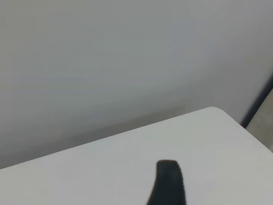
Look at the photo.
(1) Is the spot at (172,100) at a shallower depth than the spot at (244,75)? Yes or no?
Solution: yes
(2) I'd like to know the distance between the spot at (172,100) and the spot at (194,131).
Solution: 5.3 inches
(3) How distant is the spot at (244,75) from the spot at (133,36)?
Solution: 19.5 inches
(4) Looking at this photo, is the spot at (133,36) or the spot at (194,131) farther from where the picture was taken?
Solution: the spot at (194,131)
(5) depth of the spot at (112,107)
Solution: 30.6 inches
(6) please estimate depth for the spot at (149,36)
Solution: 27.8 inches
(7) Depth reading at the spot at (120,42)?
Solution: 26.3 inches
